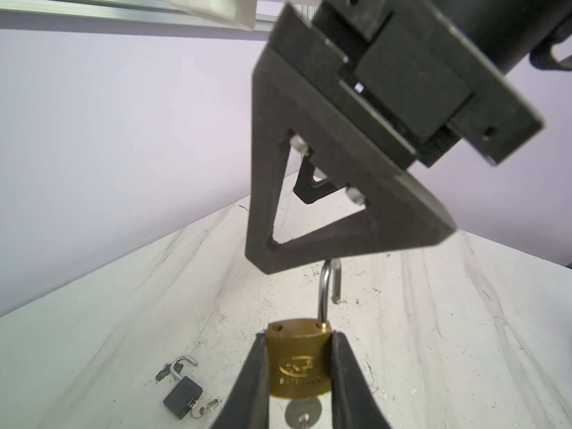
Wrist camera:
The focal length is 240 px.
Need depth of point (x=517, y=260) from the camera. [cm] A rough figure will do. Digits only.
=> 45
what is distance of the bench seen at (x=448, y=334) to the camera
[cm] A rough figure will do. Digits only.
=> 34
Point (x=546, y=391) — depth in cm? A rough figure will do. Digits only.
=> 28
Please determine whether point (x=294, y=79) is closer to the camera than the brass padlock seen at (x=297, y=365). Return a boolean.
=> true
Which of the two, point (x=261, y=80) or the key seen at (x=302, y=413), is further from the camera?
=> key seen at (x=302, y=413)
